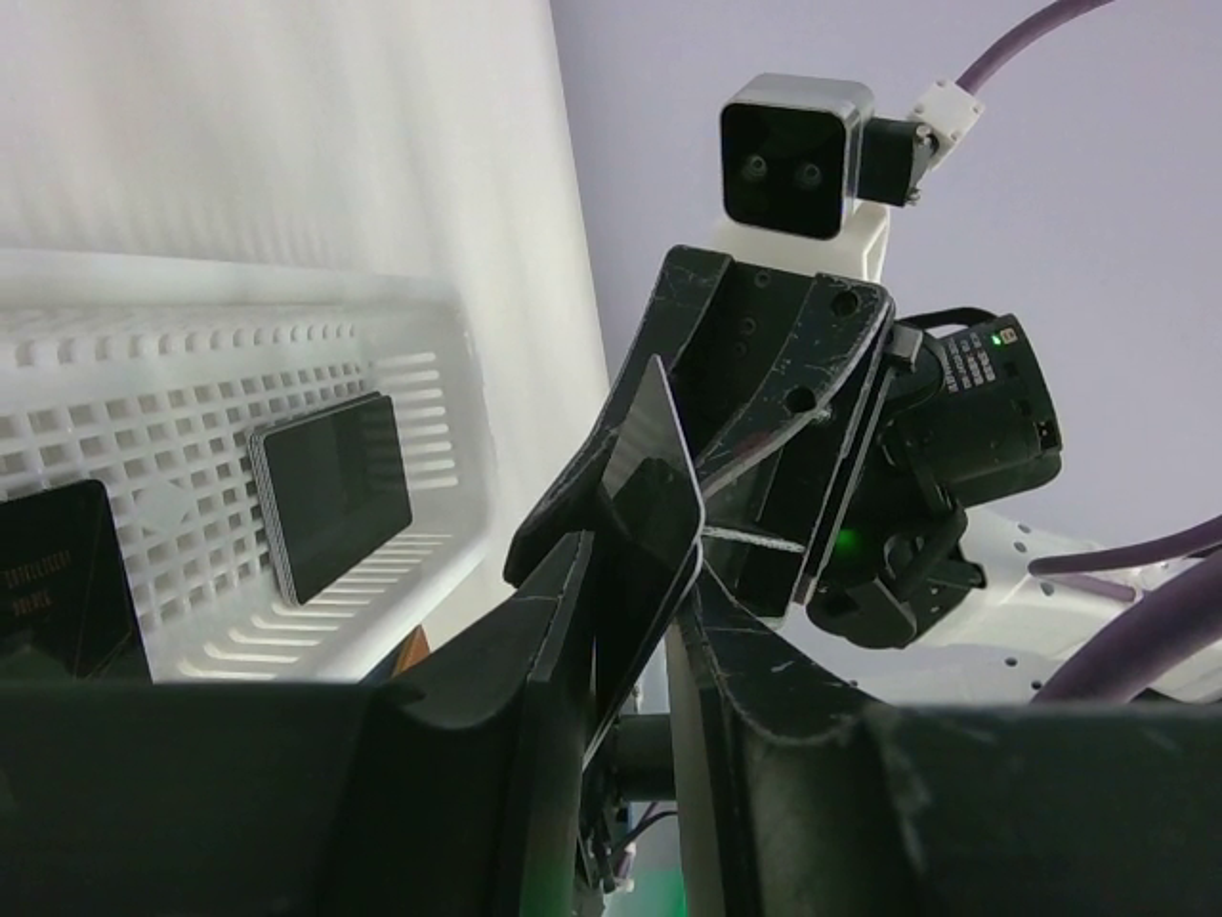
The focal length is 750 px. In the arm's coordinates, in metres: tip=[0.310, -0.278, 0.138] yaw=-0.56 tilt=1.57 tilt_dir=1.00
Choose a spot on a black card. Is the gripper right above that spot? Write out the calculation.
Black card: pixel (69, 625)
Spot straight below the gripper: (138, 619)
Error right in the image ≈ -0.015 m
Error up in the image ≈ -0.010 m
Image right, in the arm's axes = (cos(yaw), sin(yaw)) = (cos(-0.56), sin(-0.56)) = (0.847, -0.531)
Image up, in the arm's axes = (-sin(yaw), cos(yaw)) = (0.531, 0.847)
Move = error right · image right + error up · image up = -0.015 · (0.847, -0.531) + (-0.010) · (0.531, 0.847) = (-0.018, -0.001) m
Goal = tip + move = (0.310, -0.278) + (-0.018, -0.001) = (0.292, -0.279) m
Length of the move = √((-0.018)² + (-0.001)²) = 0.018 m
Lined up (within 0.02 m)? 0.018 < 0.02, so yes
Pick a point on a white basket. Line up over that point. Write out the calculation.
White basket: pixel (142, 363)
Spot straight below the gripper: (138, 619)
Error right in the image ≈ -0.030 m
Error up in the image ≈ 0.056 m
Image right, in the arm's axes = (cos(yaw), sin(yaw)) = (cos(-0.56), sin(-0.56)) = (0.847, -0.531)
Image up, in the arm's axes = (-sin(yaw), cos(yaw)) = (0.531, 0.847)
Move = error right · image right + error up · image up = -0.030 · (0.847, -0.531) + 0.056 · (0.531, 0.847) = (0.004, 0.063) m
Goal = tip + move = (0.310, -0.278) + (0.004, 0.063) = (0.314, -0.215) m
Length of the move = √(0.004² + 0.063²) = 0.063 m
Lined up before moving (within 0.02 m)? 0.063 ≥ 0.02, so no
